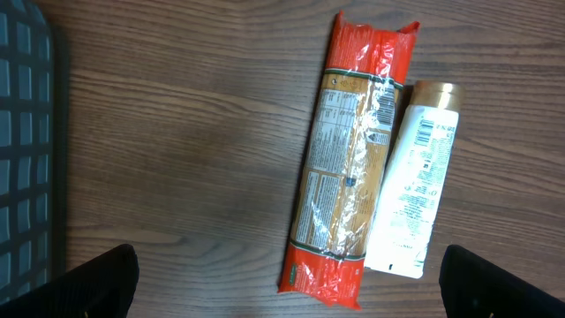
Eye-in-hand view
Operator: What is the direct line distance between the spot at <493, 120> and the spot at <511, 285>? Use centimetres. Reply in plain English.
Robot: roughly 32.7 cm
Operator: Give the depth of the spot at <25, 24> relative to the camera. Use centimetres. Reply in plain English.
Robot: It's roughly 21.9 cm from the lens.
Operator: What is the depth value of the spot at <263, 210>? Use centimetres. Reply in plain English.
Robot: It's roughly 32.3 cm from the lens.
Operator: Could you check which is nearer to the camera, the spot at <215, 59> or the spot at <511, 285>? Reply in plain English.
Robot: The spot at <511, 285> is in front.
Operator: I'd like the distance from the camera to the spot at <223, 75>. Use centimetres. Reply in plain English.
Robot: Roughly 30.7 cm.
